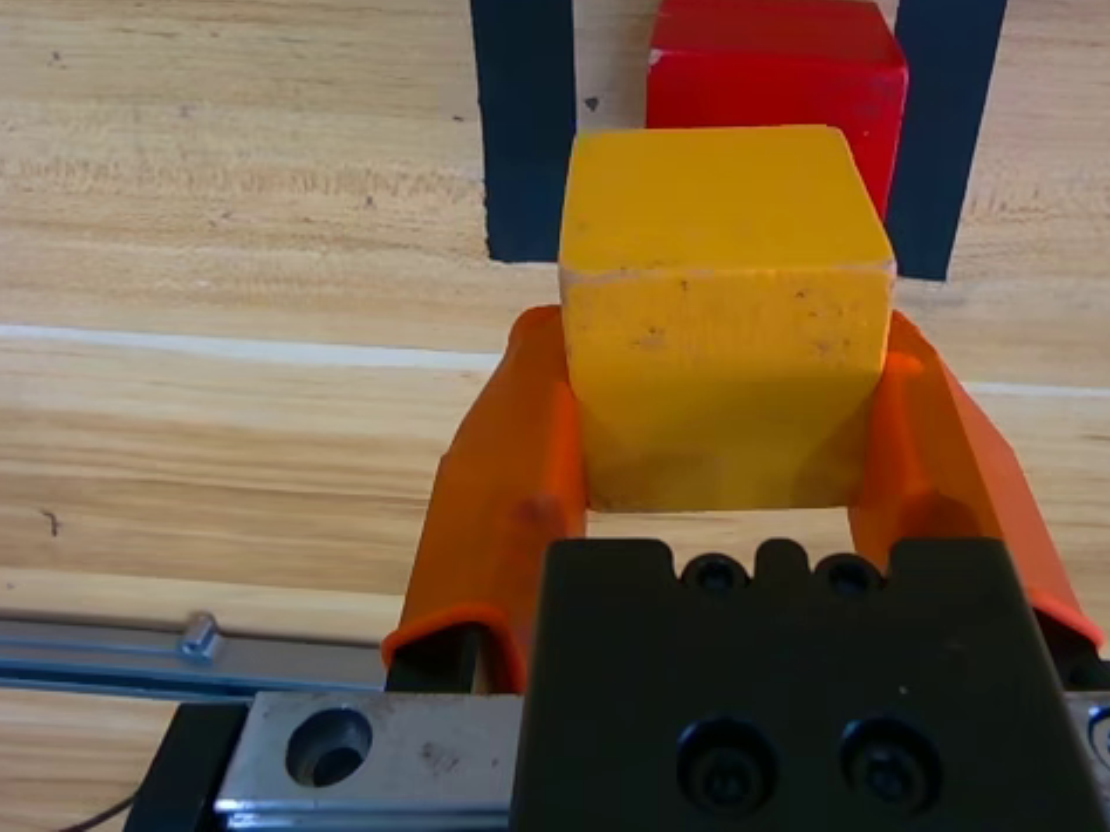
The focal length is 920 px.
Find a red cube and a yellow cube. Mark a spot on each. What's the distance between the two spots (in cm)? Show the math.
Red cube: pixel (776, 97), depth ≈ 14.2 cm
Yellow cube: pixel (724, 305), depth ≈ 10.9 cm
Offset in the image plane ≈ 3.3 cm
Depth offset = 14.2 - 10.9 = 3.3 cm
Distance = √(offset in the image plane² + depth offset²) = √(3.3² + 3.3²) = 4.7 cm
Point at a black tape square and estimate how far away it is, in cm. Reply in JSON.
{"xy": [518, 15], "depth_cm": 17.8}
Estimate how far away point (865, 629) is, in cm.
7.3
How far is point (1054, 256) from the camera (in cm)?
19.8
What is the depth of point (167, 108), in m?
0.192
